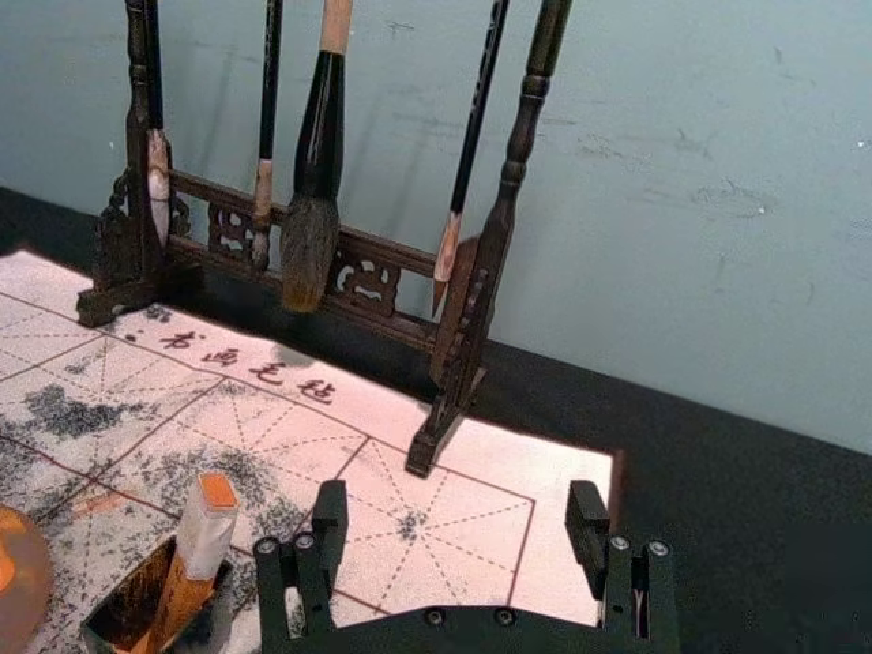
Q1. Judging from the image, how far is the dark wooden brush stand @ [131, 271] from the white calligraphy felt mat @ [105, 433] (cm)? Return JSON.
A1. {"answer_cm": 14}

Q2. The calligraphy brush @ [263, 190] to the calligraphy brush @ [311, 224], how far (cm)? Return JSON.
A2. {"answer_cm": 5}

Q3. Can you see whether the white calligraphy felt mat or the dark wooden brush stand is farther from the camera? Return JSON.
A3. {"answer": "dark wooden brush stand"}

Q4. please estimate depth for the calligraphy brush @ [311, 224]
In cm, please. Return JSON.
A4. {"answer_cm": 29}

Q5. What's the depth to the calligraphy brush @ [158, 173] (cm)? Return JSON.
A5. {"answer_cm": 34}

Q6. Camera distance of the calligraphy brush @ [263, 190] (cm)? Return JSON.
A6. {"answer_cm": 31}

